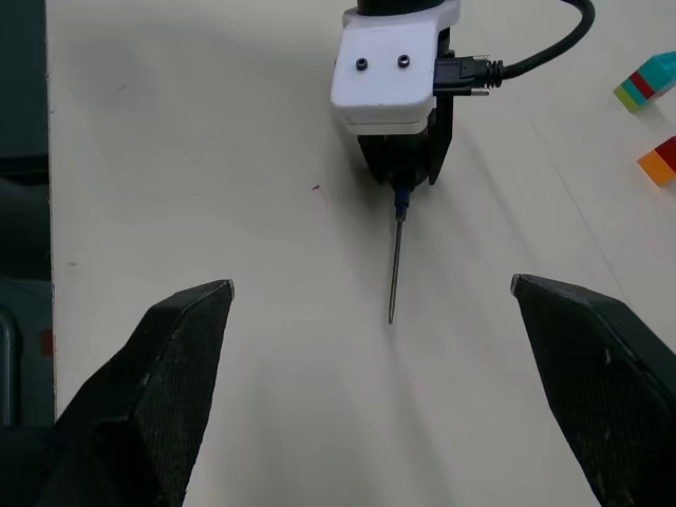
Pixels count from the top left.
Work out how far point (363, 255) is from the camera's viewpoint. (in cm) A rough figure will do. Digits only. Answer: 28
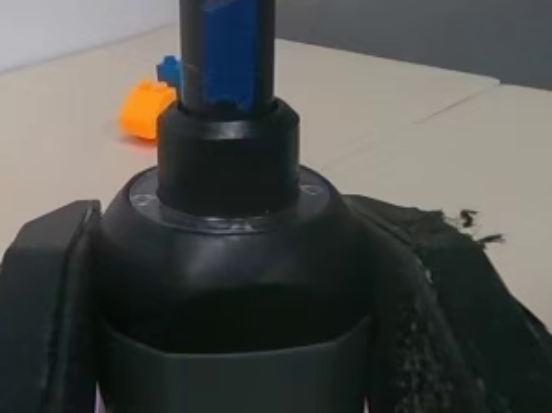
Work out how far point (354, 128) is from the camera's viewpoint. (in cm) A rough figure will do. Digits only. Answer: 54
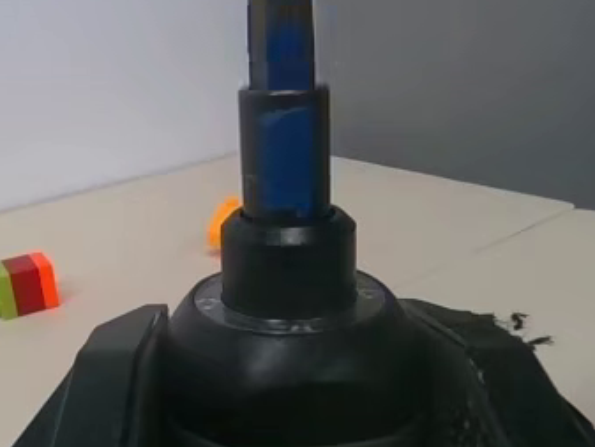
Work out how far point (248, 322) is from the camera's viewpoint. (in cm) A rough figure will do. Digits only. Answer: 8
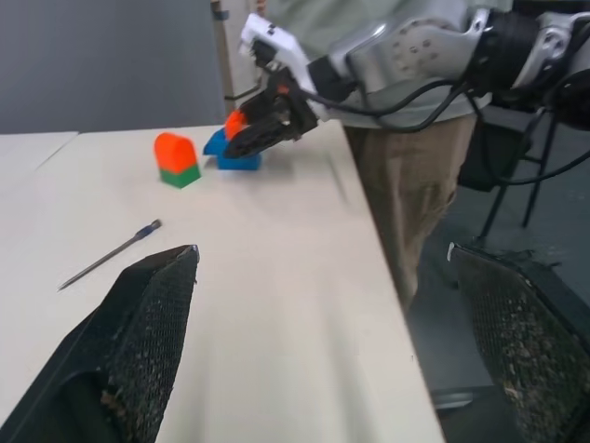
Work out how far point (325, 89) is from the camera's viewpoint. (in cm) A rough figure will do. Digits only. Answer: 34
